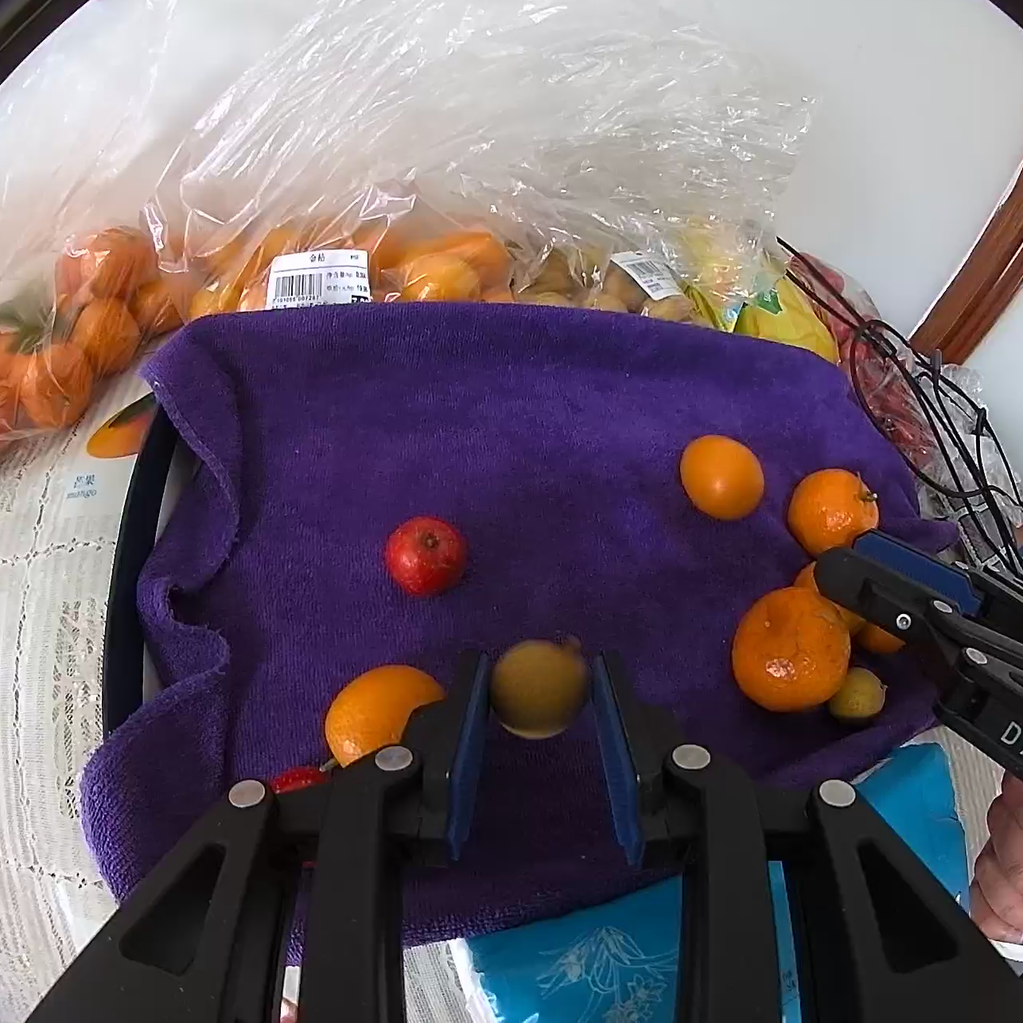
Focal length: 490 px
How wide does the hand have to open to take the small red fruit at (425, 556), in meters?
0.024
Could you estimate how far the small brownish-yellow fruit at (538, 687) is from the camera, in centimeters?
10.4
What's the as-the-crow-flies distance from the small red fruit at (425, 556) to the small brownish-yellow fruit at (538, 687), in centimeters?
5.4
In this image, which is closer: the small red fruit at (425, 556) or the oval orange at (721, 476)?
small red fruit
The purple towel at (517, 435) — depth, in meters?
0.192
